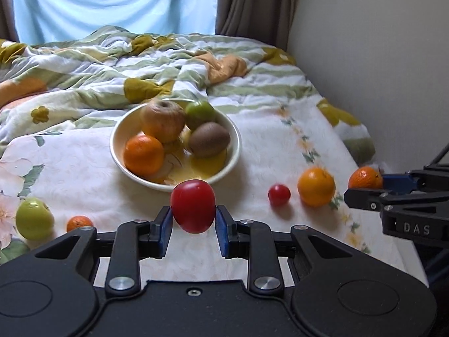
Q1. Width across the small red tomato, please. Answer in cm. Tell me briefly.
A1. Somewhere near 3.3cm.

Q2. How far is the cream bowl at (233,163) located from the small red tomato at (279,193), in cm? Tell me briefly.
A2. Estimated: 7.6cm.

Q3. Which of the two, the rumpled floral quilt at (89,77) or the green apple, is further from the camera? Tell me briefly.
A3. The rumpled floral quilt, it's more distant.

